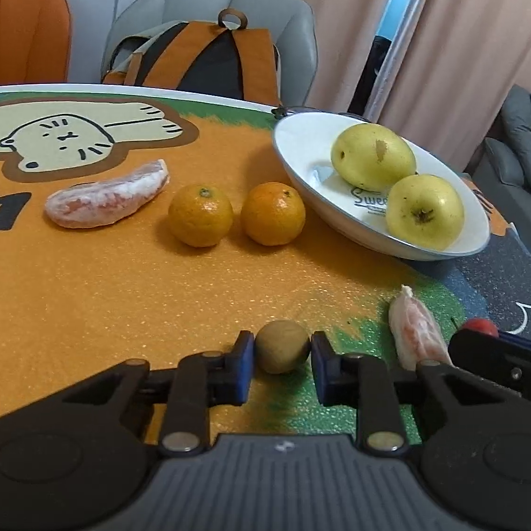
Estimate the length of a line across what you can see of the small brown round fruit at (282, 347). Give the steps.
True size ~ 2.5 cm
Endpoints: (282, 319), (282, 374)
Size in pixels = 374 - 319 = 55 px
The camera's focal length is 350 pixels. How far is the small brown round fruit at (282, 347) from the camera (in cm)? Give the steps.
Distance from the camera = focal length * true size / size in pixels = 350 * 2.5 / 55 = 15.9 cm
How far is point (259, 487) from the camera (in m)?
0.048
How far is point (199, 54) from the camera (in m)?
0.568
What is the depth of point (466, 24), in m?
1.189
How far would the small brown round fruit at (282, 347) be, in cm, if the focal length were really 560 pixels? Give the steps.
Distance from the camera = focal length * true size / size in pixels = 560 * 2.5 / 55 = 25.5 cm
